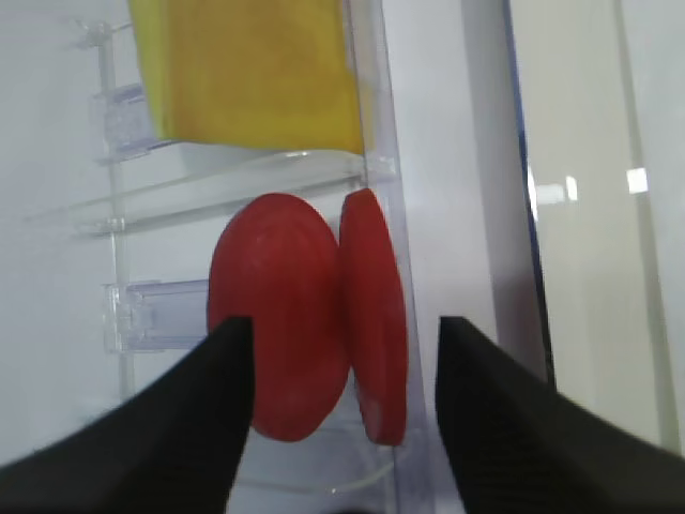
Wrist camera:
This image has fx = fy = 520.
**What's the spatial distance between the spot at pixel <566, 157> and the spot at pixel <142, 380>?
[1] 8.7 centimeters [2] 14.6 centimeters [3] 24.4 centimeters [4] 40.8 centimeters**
[3]

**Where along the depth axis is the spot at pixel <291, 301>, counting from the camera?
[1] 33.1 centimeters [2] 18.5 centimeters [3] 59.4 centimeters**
[2]

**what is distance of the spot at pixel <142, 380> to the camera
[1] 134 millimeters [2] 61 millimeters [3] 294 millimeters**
[3]

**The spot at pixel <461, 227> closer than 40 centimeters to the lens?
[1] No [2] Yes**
[2]

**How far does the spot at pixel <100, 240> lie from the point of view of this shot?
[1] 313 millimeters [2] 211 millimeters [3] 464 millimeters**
[1]

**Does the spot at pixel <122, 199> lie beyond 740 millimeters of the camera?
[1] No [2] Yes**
[1]

